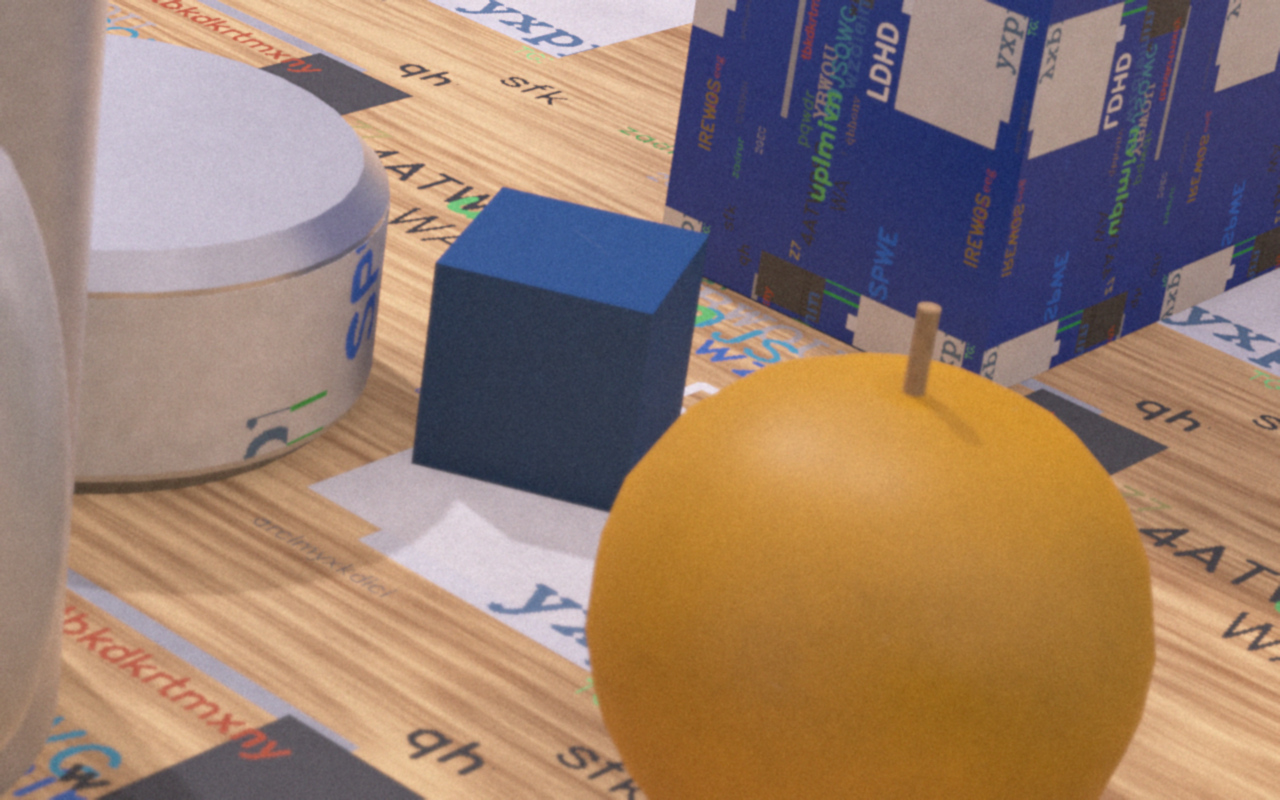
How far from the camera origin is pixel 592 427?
46.2cm

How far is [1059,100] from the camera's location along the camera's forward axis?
1.630 ft

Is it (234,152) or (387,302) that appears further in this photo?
(387,302)

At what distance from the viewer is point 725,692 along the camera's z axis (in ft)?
1.186

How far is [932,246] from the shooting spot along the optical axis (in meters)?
0.510

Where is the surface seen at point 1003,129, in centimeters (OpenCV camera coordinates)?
(5.2, -3.9, 49.6)

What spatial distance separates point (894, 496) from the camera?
1.184 ft

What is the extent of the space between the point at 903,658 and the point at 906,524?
0.014 metres

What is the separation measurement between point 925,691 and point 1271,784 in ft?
0.282

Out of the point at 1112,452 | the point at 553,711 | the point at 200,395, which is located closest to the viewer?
the point at 553,711

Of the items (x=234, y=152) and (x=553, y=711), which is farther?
(x=234, y=152)

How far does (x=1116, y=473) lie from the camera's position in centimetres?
49.9

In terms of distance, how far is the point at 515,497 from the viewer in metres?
0.467

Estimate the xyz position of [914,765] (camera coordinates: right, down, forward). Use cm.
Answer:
(2.8, 3.8, 35.9)

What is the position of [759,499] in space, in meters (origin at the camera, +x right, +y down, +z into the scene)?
(0.013, 0.010, 0.364)

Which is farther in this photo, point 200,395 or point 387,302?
point 387,302

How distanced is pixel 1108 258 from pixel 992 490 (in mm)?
170

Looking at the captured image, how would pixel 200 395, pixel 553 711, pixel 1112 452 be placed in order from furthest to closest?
pixel 1112 452, pixel 200 395, pixel 553 711

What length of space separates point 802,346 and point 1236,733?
0.113m

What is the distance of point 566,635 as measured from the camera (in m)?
0.435

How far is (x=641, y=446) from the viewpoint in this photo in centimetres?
46.8

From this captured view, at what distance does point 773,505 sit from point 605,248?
0.114 metres

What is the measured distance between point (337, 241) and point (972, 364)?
105mm
